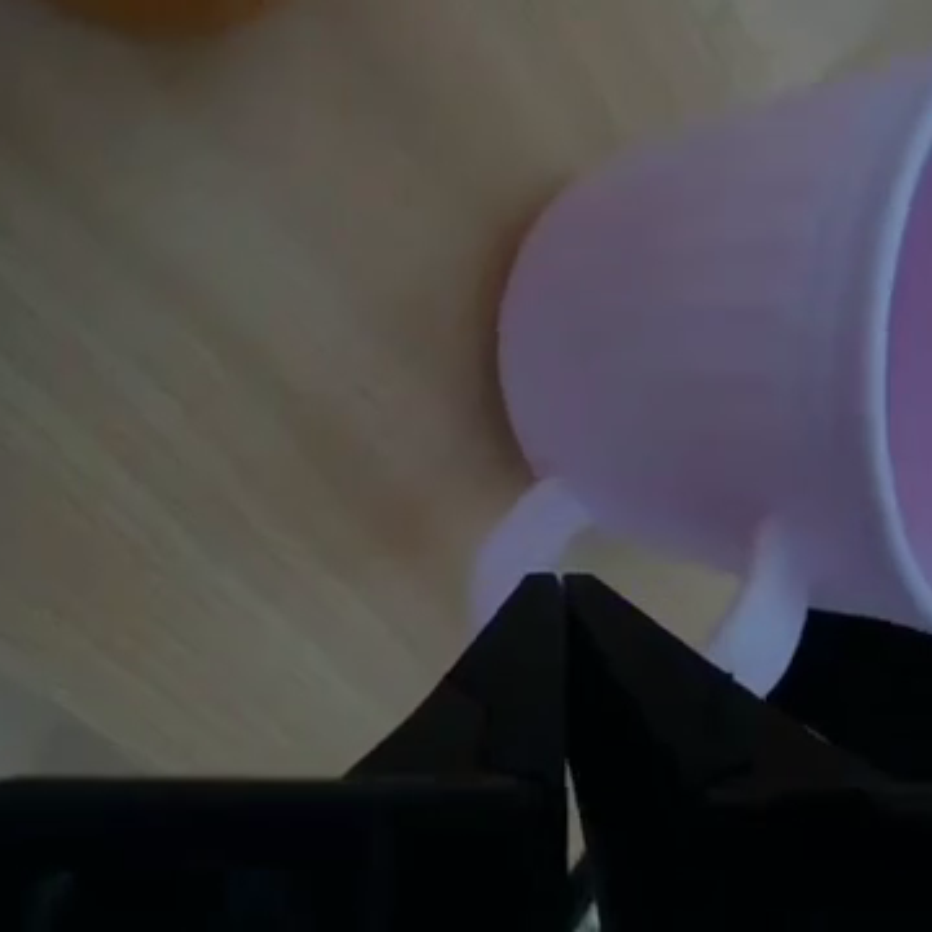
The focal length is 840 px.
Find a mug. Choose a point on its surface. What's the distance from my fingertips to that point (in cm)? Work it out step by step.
Where the fingertips would meet: pixel (560, 621), depth ~ 11.0 cm
Mug: pixel (847, 314), depth ~ 10.2 cm
Forward = object depth - fingertip depth = 10.2 - 11.0 = -0.8 cm
Right of the fingertips ~ 3.5 cm
Down from the fingertips ~ -3.9 cm
Total distance = sqrt(forward**2 + right**2 + down**2) = sqrt((-0.8)**2 + 3.5**2 + (-3.9)**2) = 5.3 cm
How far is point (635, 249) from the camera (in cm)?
14.1
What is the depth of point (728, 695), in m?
0.07
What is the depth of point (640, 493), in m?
0.15
